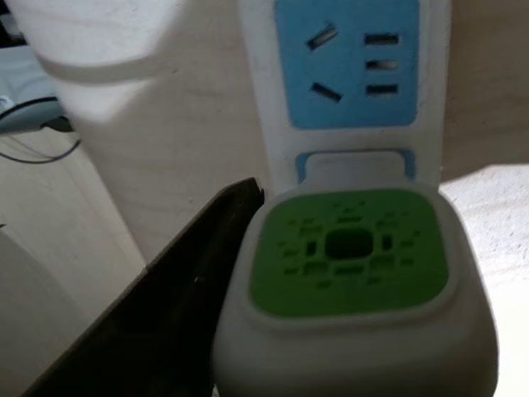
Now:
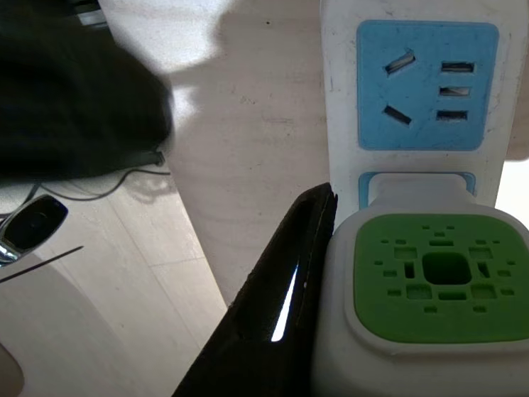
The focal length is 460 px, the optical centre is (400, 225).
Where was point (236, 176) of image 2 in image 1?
[160, 158]
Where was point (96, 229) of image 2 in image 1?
[50, 194]
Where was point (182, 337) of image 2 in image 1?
hidden
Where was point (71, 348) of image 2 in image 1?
[29, 317]
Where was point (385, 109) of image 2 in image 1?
[312, 86]
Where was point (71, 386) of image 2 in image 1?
[30, 355]
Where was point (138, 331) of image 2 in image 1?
[101, 300]
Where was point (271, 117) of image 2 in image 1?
[197, 90]
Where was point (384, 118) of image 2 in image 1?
[313, 96]
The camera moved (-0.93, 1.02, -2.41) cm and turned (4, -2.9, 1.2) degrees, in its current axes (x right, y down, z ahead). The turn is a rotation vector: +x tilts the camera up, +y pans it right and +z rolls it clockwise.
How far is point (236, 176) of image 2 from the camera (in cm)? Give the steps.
In image 1: (160, 158)
Lens distortion: small
Corrected for the turn = (160, 158) rotated by (-4, 2.9, -1.2) degrees = (190, 196)
Disparity in x = 190 - 236 = -46 px
Pixels from centre = 190 - 400 = -210 px
Depth = (focal length × move right - pixels from centre × move ahead) / disparity = (460 × (-0.93) - (-210) × (-2.41)) / (-46) = (-427.8 - 506.1) / (-46) = -933.9 / (-46) = 20.3 cm
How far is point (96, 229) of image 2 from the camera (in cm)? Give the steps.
In image 1: (50, 194)
Lens distortion: too large to triangulate
Depth ≈ 112.6 cm
